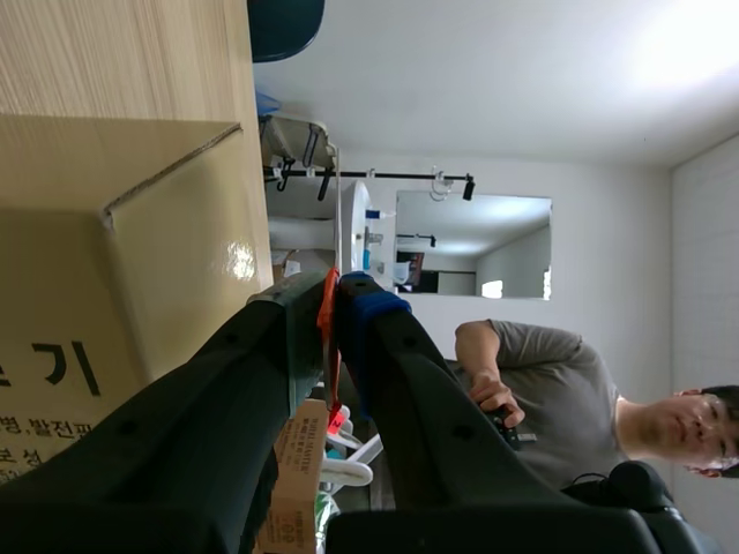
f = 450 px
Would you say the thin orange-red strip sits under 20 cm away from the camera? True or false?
true
